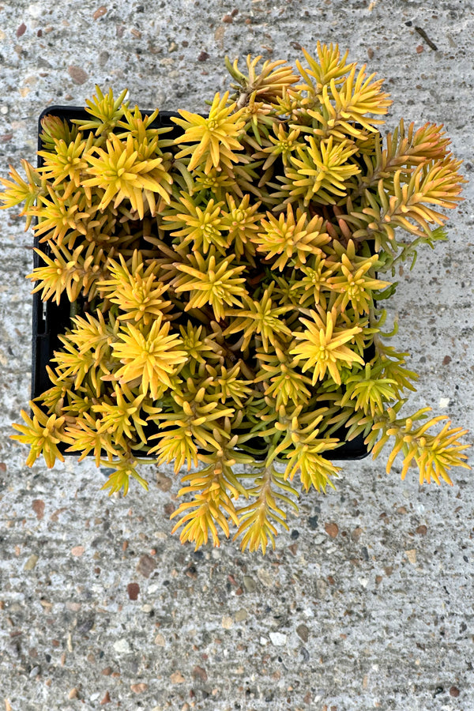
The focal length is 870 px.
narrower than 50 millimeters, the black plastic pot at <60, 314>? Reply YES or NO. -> NO
